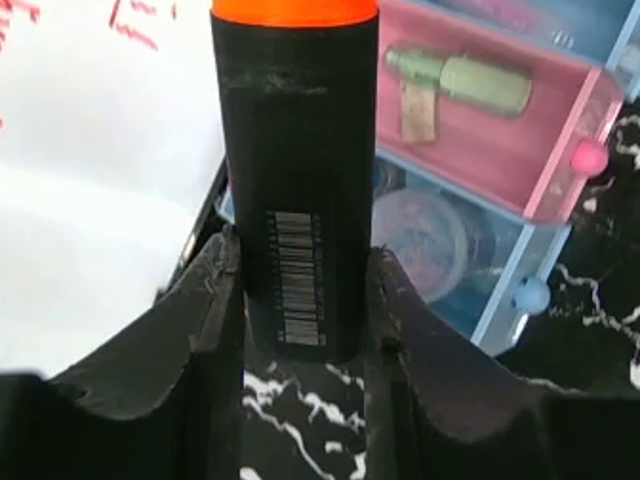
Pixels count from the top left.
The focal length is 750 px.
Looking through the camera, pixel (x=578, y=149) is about 351 mm away.
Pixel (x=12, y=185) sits 475 mm from the camera.
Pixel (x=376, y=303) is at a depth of 112 mm.
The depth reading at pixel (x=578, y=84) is 365 mm.
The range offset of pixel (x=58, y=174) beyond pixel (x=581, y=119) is 145 mm.
